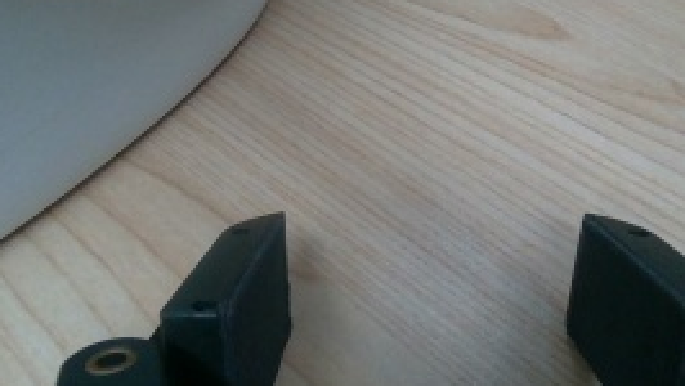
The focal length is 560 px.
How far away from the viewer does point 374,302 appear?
0.360 feet

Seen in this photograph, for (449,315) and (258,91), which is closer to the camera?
(449,315)

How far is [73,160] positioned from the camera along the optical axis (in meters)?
0.12

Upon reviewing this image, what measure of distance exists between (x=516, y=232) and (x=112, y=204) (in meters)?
0.09

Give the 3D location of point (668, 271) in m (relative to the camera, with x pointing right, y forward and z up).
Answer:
(0.043, 0.070, -0.010)

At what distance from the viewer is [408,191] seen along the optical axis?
0.12 metres

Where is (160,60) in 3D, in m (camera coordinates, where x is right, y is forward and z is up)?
(-0.039, 0.126, 0.029)

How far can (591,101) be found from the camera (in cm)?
13.5

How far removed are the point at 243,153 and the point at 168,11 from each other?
34mm

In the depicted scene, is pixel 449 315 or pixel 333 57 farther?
pixel 333 57

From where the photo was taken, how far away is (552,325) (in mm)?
104

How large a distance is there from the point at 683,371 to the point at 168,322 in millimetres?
62

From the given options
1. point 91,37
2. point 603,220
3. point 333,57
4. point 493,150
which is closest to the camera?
point 603,220

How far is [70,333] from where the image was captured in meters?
0.11

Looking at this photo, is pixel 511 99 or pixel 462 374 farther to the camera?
pixel 511 99

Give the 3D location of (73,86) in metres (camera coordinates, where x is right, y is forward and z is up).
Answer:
(-0.051, 0.111, 0.020)

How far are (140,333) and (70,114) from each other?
45mm

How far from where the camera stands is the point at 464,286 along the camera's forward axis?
4.34 inches

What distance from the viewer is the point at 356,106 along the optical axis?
0.456 ft

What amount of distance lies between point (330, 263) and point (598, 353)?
0.05 m

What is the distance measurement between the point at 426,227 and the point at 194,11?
0.225 feet

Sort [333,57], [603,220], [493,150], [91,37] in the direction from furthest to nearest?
[333,57], [493,150], [91,37], [603,220]

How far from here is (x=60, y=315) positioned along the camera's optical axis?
11.3 cm
